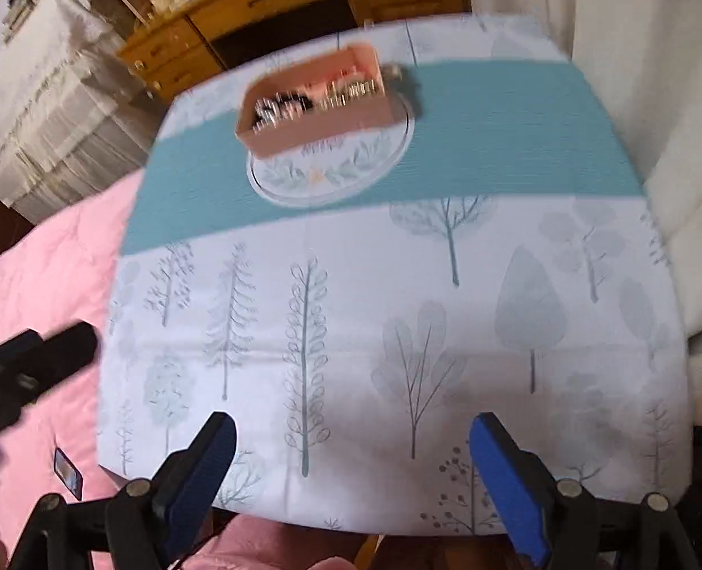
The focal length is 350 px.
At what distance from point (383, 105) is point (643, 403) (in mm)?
367

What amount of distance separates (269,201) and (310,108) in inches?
5.48

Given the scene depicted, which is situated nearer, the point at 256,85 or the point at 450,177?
the point at 450,177

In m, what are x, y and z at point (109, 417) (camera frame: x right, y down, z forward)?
(-0.314, 0.162, 0.345)

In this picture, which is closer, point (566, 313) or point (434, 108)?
point (566, 313)

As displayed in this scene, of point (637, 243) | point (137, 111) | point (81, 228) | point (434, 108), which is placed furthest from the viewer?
point (137, 111)

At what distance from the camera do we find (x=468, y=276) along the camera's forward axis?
0.27 m

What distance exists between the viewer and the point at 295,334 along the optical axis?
30.1cm

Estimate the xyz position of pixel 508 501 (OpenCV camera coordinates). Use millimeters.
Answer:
(43, 58, 74)

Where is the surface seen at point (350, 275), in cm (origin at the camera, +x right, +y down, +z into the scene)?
(0.0, -0.8, 30.5)

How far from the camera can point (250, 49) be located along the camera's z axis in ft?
3.68

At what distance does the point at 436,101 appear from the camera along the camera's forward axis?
1.156 ft

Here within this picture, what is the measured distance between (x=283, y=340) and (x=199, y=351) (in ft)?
0.33

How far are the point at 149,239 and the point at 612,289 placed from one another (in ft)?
1.75

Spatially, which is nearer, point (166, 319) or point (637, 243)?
point (637, 243)

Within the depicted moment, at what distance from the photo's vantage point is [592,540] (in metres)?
0.05

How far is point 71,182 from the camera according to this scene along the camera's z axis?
1.33 m

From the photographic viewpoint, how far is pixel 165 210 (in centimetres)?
43.1

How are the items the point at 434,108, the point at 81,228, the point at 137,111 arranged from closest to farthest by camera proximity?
the point at 434,108
the point at 81,228
the point at 137,111

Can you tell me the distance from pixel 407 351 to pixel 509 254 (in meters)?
0.12

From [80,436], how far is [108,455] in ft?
1.11

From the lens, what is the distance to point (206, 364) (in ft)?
1.05

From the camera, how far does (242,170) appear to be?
0.40 m
